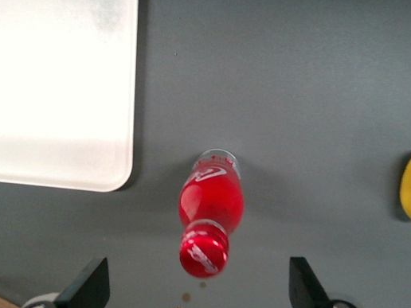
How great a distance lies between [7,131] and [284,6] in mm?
334

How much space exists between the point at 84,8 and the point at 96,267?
11.38 inches

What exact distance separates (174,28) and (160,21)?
0.016m

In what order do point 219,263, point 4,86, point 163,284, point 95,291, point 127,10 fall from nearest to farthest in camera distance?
point 95,291 < point 219,263 < point 127,10 < point 4,86 < point 163,284

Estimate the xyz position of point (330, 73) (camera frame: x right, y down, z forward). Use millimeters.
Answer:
(134, -86, 323)

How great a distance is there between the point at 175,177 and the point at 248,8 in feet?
0.648

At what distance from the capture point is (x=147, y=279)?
38.3 cm

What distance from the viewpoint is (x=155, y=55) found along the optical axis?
32.9cm

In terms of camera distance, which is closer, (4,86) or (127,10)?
(127,10)

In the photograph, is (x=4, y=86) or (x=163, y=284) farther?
(x=163, y=284)

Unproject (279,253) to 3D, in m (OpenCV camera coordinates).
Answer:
(0.089, 0.122, 0.367)

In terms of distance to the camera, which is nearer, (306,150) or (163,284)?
(306,150)

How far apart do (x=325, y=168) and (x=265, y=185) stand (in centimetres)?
7.1

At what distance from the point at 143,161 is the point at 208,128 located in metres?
0.083

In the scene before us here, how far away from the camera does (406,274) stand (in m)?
0.364

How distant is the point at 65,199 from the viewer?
36.8 centimetres

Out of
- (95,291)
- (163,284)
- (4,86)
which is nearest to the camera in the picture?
(95,291)

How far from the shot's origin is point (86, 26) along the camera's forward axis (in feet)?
1.068

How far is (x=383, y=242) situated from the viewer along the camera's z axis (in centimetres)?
35.7

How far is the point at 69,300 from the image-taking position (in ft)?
0.349

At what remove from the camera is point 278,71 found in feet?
1.067

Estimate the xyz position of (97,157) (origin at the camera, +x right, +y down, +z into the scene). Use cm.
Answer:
(-12.3, 0.5, 35.3)

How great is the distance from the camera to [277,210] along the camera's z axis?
35.6 cm
